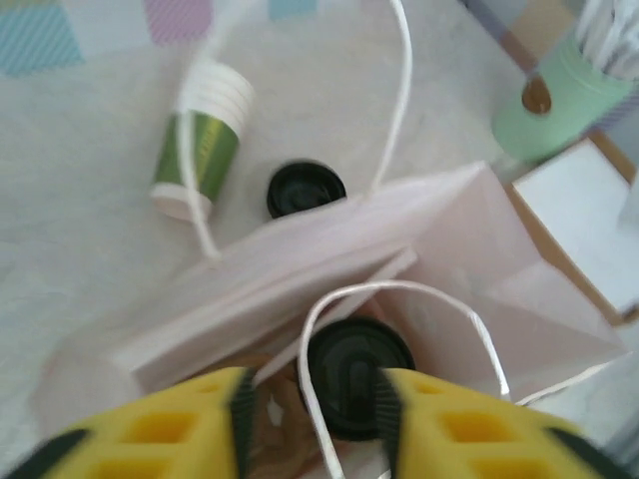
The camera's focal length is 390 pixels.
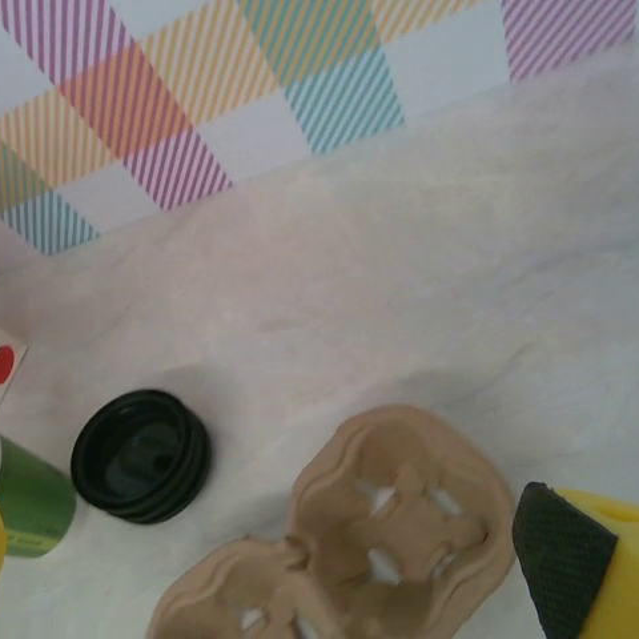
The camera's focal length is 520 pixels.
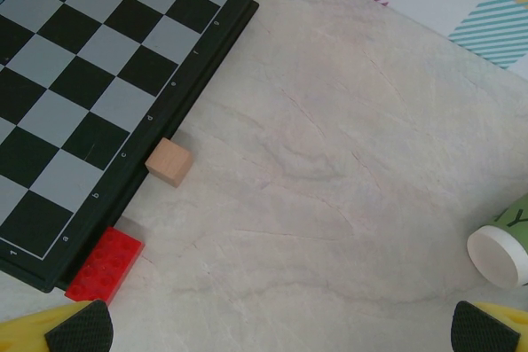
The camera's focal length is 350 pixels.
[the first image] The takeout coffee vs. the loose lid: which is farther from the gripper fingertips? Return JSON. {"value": "loose lid"}
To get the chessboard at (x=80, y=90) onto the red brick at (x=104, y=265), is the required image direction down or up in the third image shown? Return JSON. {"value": "down"}
